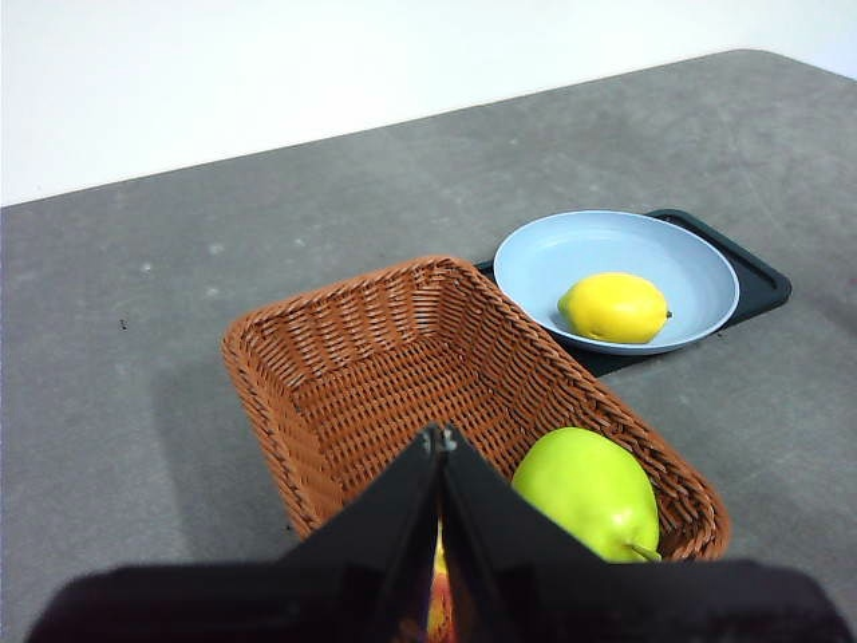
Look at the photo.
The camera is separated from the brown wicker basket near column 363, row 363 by 46.7 centimeters.
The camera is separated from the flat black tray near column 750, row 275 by 56.1 centimeters.
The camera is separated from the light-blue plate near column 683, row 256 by 56.2 centimeters.
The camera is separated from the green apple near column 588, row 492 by 29.3 centimeters.
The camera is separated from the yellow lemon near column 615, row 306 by 44.7 centimeters.
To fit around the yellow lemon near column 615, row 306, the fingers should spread 5.5 centimeters.
